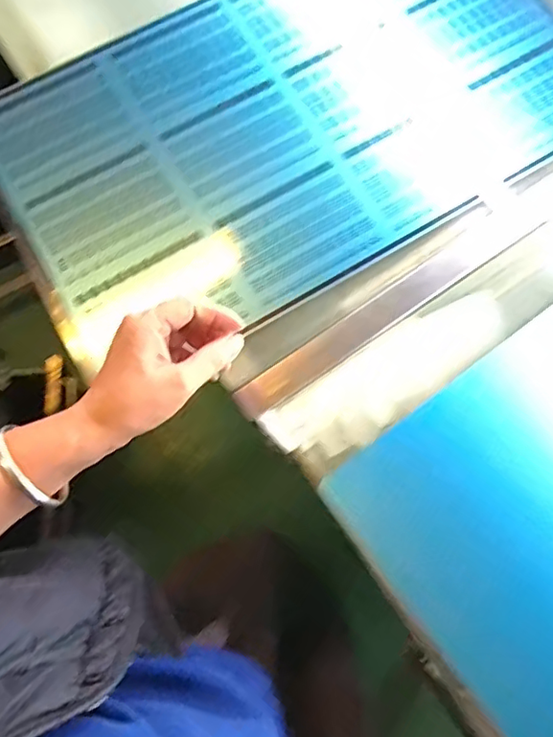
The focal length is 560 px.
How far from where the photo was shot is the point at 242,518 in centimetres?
131.5

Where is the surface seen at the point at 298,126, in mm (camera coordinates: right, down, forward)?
(22, -240, 543)

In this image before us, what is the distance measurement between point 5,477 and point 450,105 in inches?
20.27

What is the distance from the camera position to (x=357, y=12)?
1.890 ft

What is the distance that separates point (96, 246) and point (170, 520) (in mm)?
874

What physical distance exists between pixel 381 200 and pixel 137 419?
0.31 m

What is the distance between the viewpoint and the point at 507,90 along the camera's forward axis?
1.797 feet

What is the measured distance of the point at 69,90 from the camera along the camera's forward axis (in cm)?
56.1

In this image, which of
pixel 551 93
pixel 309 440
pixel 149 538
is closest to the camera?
pixel 309 440

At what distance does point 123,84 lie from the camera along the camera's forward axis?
55.9cm

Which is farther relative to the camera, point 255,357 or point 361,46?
point 361,46

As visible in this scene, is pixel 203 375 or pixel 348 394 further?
pixel 348 394

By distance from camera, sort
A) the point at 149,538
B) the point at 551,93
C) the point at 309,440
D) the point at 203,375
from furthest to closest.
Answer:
the point at 149,538
the point at 551,93
the point at 309,440
the point at 203,375

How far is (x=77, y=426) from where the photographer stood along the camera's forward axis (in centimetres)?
36.5

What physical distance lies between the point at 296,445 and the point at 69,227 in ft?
0.96

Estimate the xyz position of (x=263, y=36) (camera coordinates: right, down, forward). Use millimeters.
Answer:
(-14, -348, 570)

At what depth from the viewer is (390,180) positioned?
1.741 feet

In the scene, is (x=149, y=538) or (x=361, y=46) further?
(x=149, y=538)

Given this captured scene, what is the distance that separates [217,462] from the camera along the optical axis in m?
1.29

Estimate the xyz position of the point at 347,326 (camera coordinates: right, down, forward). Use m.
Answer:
(0.064, -0.039, 0.505)

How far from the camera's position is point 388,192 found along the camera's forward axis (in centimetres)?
52.7

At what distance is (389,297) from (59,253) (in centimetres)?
30.6

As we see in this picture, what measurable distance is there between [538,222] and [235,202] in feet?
0.96
